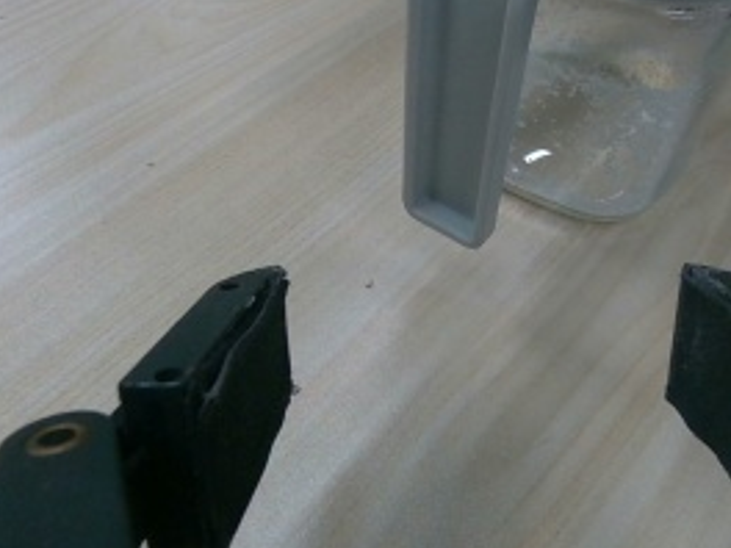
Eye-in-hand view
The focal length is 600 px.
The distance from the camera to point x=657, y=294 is 15 cm.
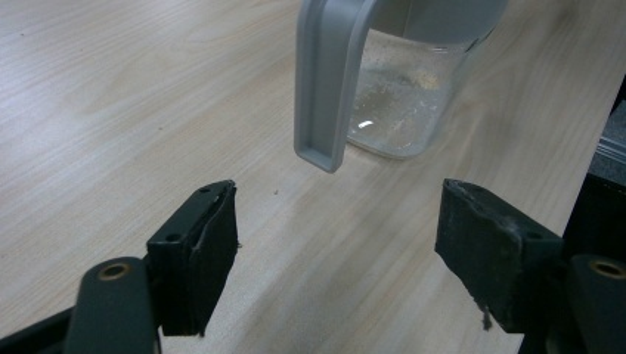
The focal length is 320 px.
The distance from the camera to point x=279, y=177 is 16 cm.
